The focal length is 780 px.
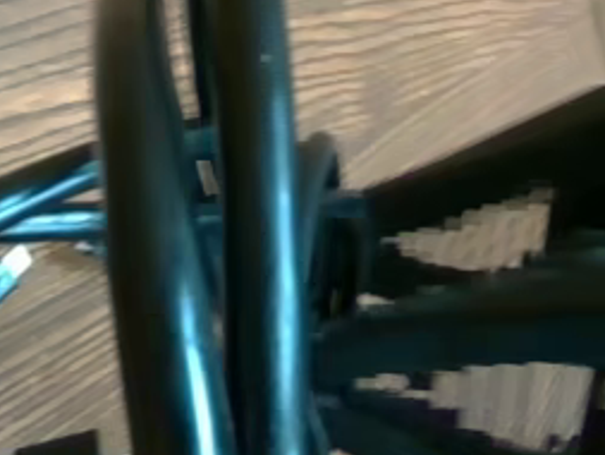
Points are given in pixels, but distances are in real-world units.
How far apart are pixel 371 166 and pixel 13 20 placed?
0.782 ft

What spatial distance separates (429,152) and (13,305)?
12.93 inches

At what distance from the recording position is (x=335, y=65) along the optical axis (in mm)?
448

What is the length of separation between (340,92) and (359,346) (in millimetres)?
332

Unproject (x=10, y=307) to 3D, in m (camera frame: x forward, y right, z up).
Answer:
(0.259, -0.100, -0.027)

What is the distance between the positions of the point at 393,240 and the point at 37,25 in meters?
0.176

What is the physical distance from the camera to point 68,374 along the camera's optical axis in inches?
10.74

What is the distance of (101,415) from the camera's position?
0.281 m

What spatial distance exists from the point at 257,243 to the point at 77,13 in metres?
0.268

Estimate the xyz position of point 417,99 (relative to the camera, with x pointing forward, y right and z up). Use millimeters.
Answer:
(521, 74, 84)

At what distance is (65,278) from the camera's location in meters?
0.278

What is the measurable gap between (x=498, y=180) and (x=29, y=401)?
175 mm

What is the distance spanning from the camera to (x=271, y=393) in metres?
0.062

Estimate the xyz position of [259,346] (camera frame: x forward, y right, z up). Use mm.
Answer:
(62, -4, -9)

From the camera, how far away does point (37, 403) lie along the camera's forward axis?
0.856 ft

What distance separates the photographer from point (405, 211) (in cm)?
17.7

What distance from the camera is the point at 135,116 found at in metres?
0.061

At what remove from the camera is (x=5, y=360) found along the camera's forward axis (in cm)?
25.4
